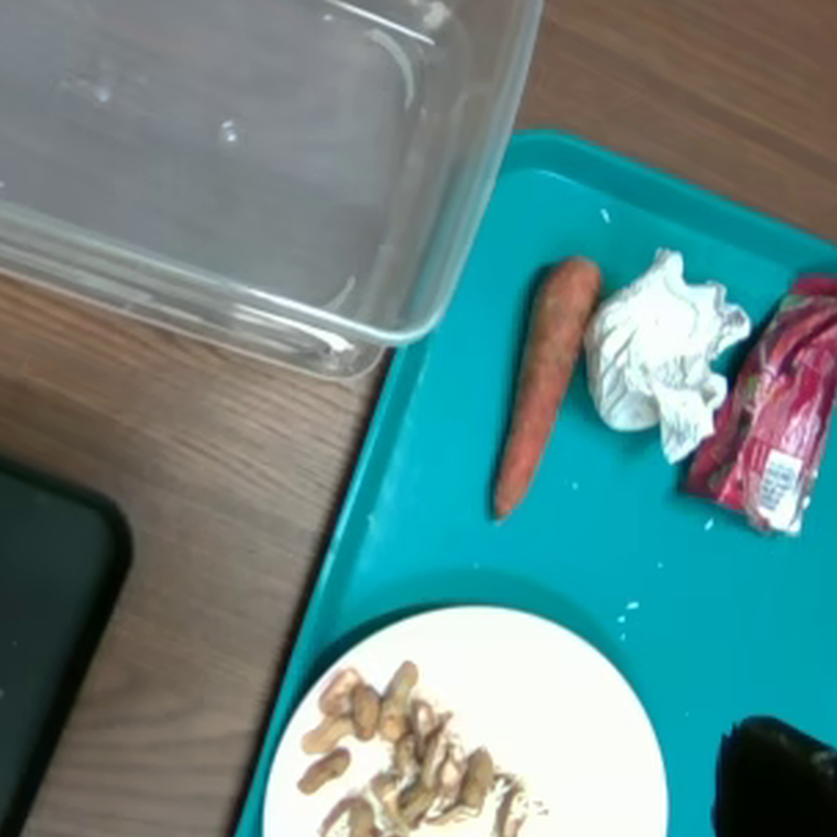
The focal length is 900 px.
Could you tell me how far apart the red wrapper at (753, 469) and the orange carrot at (571, 284) really are, in mm? A rough figure will do. Answer in JSON.
=> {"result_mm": 125}
The red wrapper — real length, in mm? A rough figure will do. Answer in JSON.
=> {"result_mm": 125}
What depth would a depth sensor at the camera report for the red wrapper, in mm? A rough figure will do. Answer in JSON.
=> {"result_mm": 422}
Where along the depth axis is the orange carrot, counting from the camera, in mm? A rough figure will do. Answer in JSON.
=> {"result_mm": 409}
